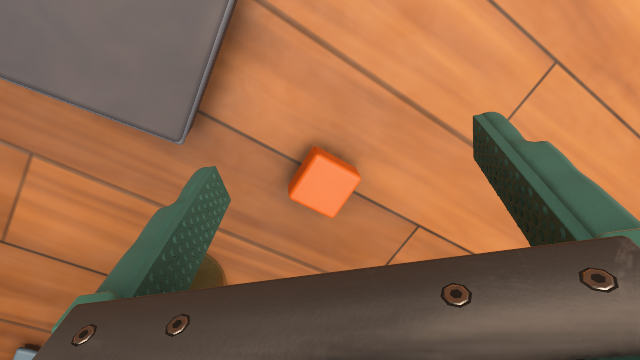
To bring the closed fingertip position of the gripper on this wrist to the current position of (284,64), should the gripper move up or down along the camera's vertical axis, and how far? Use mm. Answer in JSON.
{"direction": "up", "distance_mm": 77}

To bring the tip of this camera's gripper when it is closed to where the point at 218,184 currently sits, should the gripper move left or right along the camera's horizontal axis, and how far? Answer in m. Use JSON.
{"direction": "left", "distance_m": 0.054}

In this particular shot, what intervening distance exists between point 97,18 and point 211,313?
204 millimetres

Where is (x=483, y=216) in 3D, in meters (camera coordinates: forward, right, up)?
(0.345, 0.163, -0.036)

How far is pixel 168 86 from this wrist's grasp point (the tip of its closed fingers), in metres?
0.132

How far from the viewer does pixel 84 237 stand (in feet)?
0.966

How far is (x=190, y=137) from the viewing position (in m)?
0.269

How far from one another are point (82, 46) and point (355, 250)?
0.876 ft

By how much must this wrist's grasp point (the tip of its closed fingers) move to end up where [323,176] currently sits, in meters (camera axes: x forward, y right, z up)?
(0.118, -0.006, -0.005)

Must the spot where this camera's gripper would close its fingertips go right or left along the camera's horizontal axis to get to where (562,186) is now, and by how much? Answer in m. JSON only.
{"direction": "right", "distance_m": 0.054}

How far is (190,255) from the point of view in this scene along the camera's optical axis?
0.126 metres

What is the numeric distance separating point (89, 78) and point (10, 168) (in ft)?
0.391

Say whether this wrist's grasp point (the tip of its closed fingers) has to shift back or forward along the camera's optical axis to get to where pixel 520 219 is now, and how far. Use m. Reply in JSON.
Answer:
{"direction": "back", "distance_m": 0.046}

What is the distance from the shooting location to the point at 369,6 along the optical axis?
9.62 inches

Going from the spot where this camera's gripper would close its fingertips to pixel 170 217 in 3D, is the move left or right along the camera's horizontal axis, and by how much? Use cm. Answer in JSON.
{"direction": "left", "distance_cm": 6.3}

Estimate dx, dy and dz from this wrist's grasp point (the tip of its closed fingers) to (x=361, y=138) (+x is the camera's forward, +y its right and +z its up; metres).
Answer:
(0.137, 0.026, 0.026)

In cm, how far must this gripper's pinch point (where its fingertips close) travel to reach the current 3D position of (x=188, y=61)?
12.5

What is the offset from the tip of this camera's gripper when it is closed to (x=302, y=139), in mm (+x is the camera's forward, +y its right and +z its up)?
(130, -23, 25)

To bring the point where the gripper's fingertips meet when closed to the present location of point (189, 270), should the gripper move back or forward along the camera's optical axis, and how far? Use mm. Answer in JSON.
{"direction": "back", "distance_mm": 29}

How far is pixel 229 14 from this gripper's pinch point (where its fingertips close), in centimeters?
12.4
